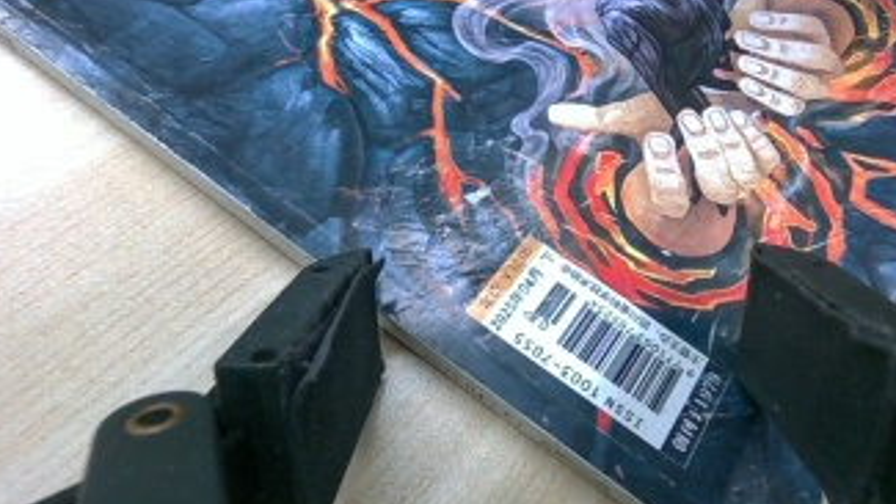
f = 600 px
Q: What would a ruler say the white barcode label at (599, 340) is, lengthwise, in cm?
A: around 3.6 centimetres
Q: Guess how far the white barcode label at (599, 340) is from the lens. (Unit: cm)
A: around 9.6 centimetres
